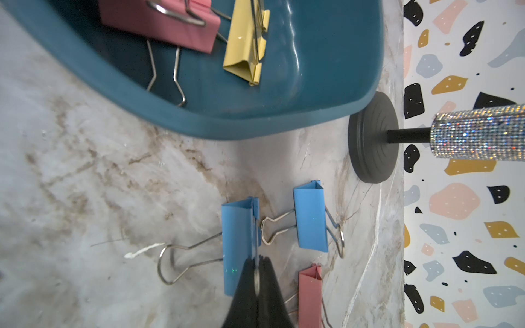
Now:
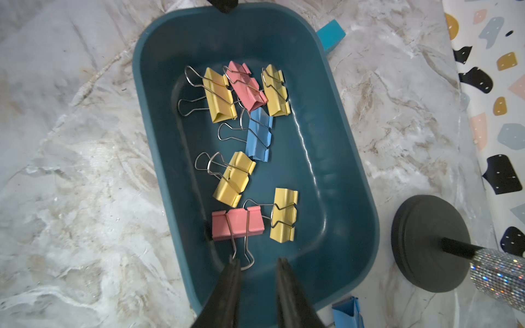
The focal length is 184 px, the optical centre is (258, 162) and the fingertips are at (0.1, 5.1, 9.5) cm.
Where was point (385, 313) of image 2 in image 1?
[336, 201]
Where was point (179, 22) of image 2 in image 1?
out of view
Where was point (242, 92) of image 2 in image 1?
out of view
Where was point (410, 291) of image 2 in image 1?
[355, 183]
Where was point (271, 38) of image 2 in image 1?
out of view
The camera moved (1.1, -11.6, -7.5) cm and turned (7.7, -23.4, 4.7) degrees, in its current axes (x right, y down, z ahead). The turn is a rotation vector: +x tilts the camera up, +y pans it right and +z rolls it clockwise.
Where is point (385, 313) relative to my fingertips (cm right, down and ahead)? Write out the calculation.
Same point in image 1: (336, 201)
Lens distortion: small
Corrected for the turn = (336, 201) rotated by (-7.7, 23.4, -4.7) degrees = (464, 234)
Parallax in x = 464 − 385 = 79 px
Pixels from centre = 464 − 258 = 206 px
Depth = (focal length × move right − pixels from centre × move ahead) ÷ parallax = (184 × 1.1 − 206 × (-7.5)) ÷ 79 = (202.4 − (-1545)) ÷ 79 = 1747.4 ÷ 79 = 22.1 cm
Right of the camera ≈ 15.3 cm
Down from the camera ≈ 16.9 cm
Offset = (right, down, depth) − fingertips = (15.3, 16.9, 22.1) − (0.1, 5.1, 9.5) = (15.2, 11.8, 12.6) cm
Between the fingers? no
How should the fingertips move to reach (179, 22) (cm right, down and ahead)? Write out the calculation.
Same point in image 1: out of view, so can't triangulate
Depth by eye ≈ 15.5 cm
Right of the camera ≈ -6.7 cm
Down from the camera ≈ -11.0 cm
Offset = (right, down, depth) − fingertips = (-6.7, -11.0, 15.5) − (0.1, 5.1, 9.5) = (-6.8, -16.1, 6.0) cm
Between the fingers? no
